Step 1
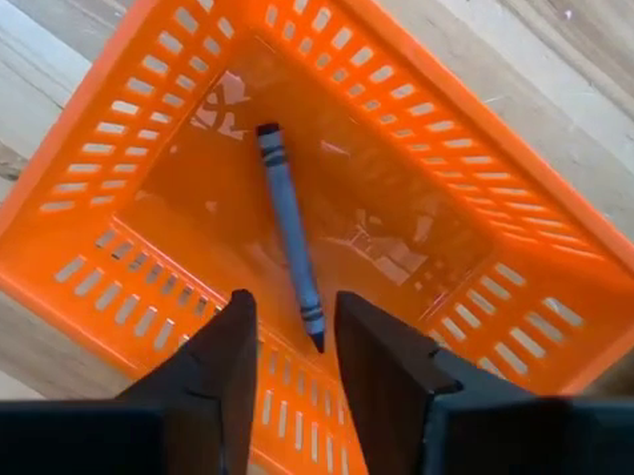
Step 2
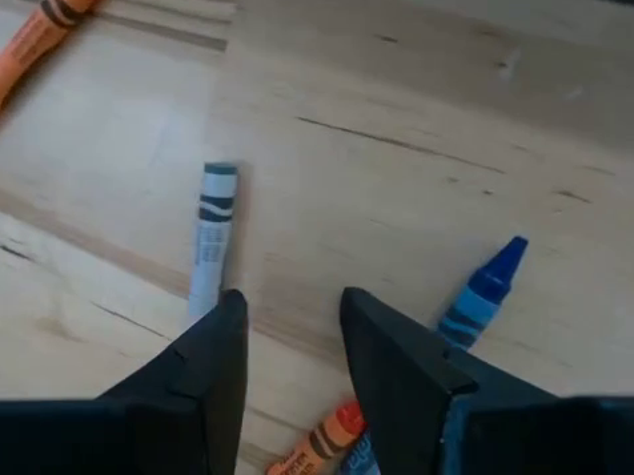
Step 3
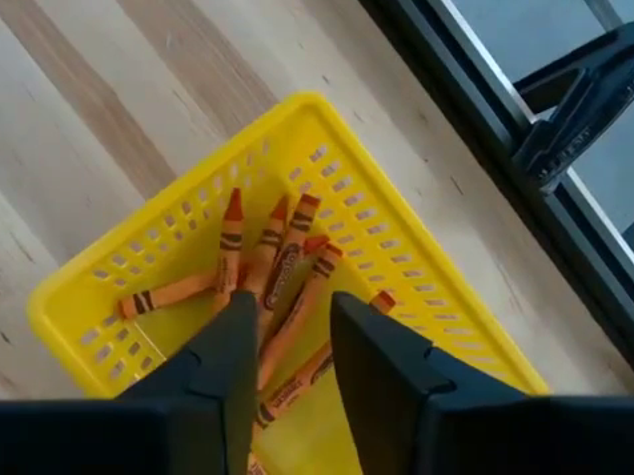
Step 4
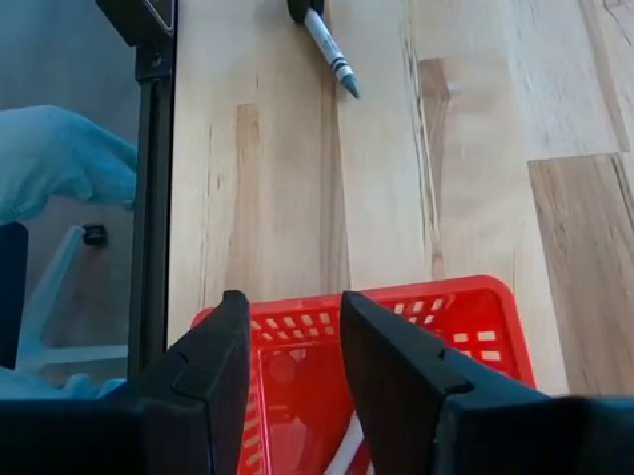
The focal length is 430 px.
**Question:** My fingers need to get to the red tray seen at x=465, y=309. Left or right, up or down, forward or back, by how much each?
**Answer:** Right: 0.06 meters / down: 0.02 meters / forward: 0.04 meters

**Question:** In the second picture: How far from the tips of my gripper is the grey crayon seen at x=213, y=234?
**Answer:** 0.03 meters

